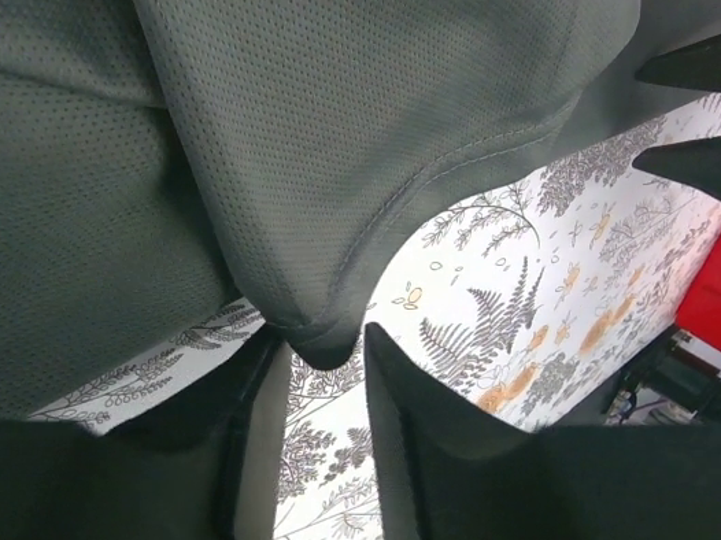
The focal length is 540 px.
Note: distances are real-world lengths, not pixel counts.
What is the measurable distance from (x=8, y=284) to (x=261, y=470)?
56 millimetres

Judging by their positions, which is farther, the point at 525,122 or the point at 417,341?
the point at 417,341

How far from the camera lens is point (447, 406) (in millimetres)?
87

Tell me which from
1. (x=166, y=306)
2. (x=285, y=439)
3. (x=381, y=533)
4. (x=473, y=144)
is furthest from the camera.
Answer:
(x=285, y=439)

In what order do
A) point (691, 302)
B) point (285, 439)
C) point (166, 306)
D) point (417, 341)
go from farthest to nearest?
1. point (691, 302)
2. point (417, 341)
3. point (285, 439)
4. point (166, 306)

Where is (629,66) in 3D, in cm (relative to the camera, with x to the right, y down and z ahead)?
(11.5, -8.7, 23.4)

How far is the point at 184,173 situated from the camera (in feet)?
0.34

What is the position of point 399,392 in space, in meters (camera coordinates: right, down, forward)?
(0.006, 0.021, 0.091)

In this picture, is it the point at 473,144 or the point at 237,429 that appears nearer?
the point at 237,429

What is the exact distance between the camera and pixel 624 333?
0.51 metres

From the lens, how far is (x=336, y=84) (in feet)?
0.35

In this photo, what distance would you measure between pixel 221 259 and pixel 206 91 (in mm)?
44

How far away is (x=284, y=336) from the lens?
128 mm

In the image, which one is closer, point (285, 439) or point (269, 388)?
point (269, 388)

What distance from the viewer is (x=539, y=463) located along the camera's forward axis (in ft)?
0.11

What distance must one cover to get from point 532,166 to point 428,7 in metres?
0.08

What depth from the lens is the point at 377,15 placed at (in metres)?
0.10

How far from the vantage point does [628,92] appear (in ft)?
0.79

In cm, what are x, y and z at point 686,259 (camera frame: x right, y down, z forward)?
(31.0, -1.0, 52.7)

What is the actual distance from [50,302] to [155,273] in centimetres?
2.1

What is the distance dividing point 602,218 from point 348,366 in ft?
0.63

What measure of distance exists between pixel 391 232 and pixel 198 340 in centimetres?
6.1

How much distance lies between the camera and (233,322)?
6.00 inches
